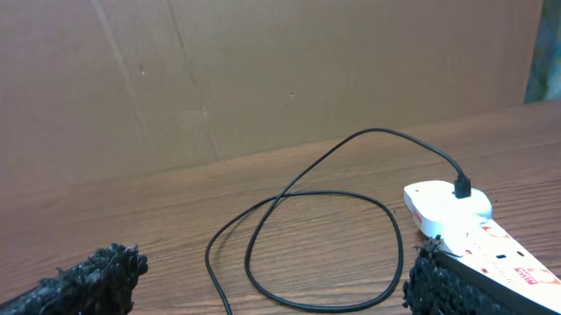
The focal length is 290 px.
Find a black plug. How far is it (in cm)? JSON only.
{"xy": [462, 184], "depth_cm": 27.9}
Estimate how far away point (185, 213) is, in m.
0.48
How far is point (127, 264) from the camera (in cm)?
8.8
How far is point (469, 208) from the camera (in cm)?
27.6
